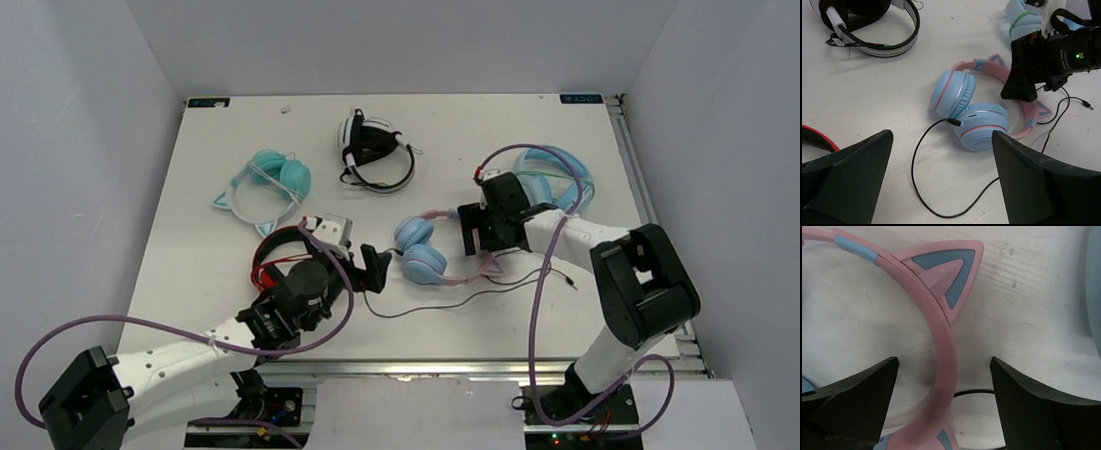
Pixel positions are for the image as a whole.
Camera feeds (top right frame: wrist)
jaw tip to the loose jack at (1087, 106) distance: 43 centimeters.
